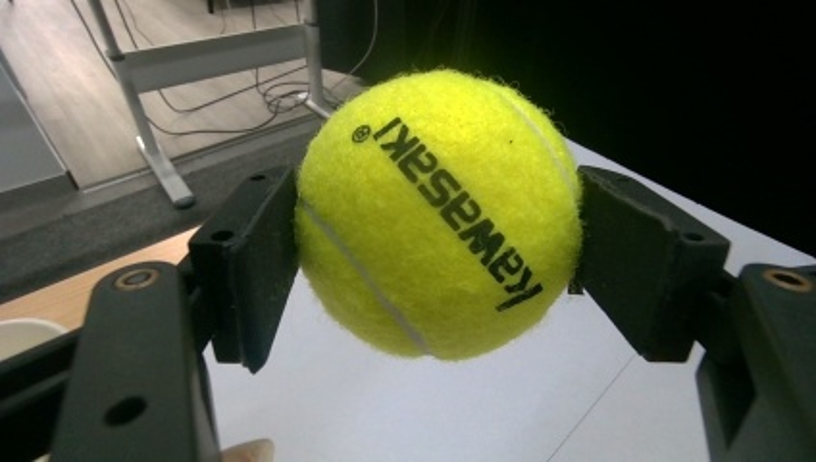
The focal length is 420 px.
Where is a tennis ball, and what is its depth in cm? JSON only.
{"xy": [437, 224], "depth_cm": 8.8}
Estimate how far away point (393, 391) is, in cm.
31.4
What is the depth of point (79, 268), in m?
1.249
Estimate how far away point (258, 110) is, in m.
2.085
